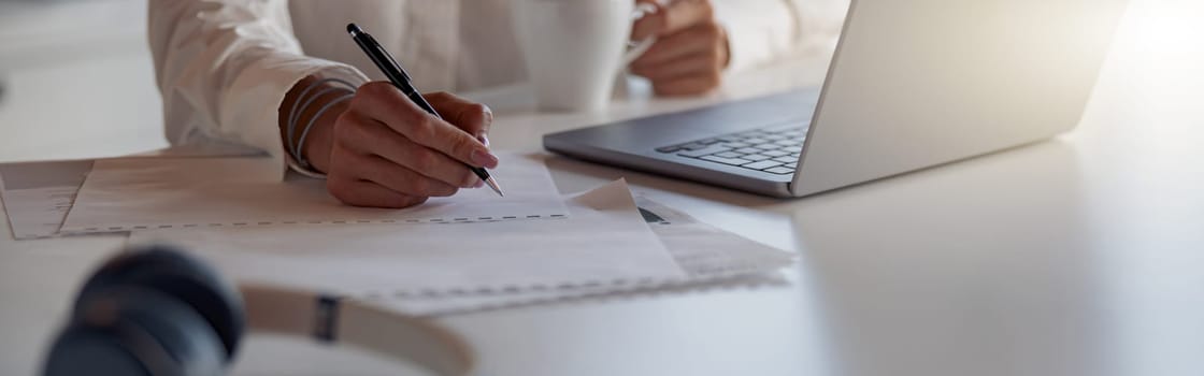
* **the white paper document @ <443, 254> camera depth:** 97.6 cm.
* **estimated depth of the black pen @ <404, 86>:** 112.8 cm.
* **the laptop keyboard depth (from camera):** 122.4 cm.
